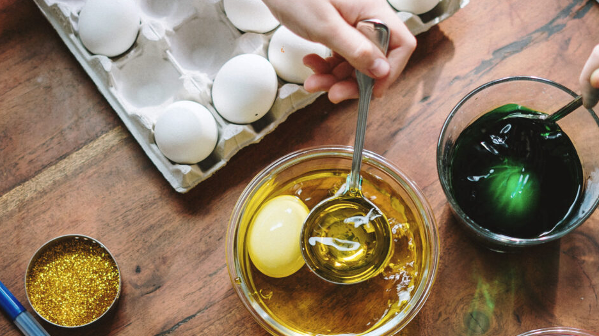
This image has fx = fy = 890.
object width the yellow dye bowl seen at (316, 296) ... 14 cm
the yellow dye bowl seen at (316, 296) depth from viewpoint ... 61 cm
